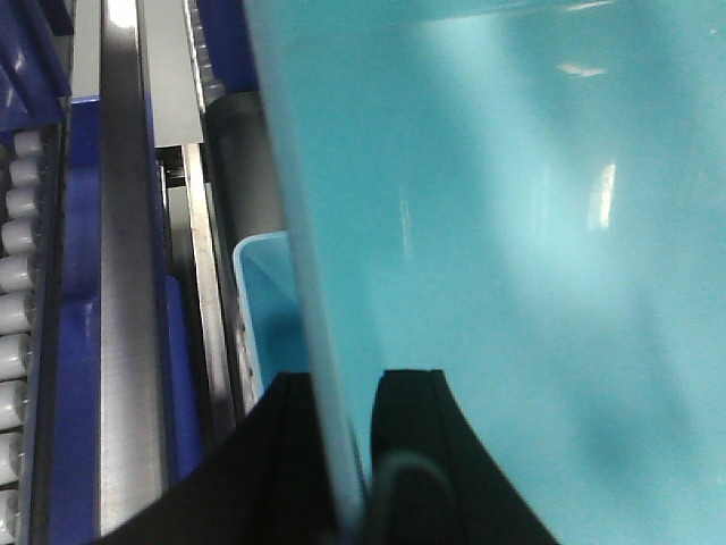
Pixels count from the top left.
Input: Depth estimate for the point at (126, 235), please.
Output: 0.399 m.
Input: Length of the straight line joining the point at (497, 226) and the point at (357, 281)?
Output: 0.054 m.
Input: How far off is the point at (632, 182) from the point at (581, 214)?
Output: 0.023 m.
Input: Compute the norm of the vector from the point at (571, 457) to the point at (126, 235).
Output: 0.323 m.
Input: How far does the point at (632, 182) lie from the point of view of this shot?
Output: 0.207 m.
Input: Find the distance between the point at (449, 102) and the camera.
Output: 0.209 m.
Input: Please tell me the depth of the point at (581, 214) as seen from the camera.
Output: 0.203 m.
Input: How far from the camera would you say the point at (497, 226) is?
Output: 0.200 m.
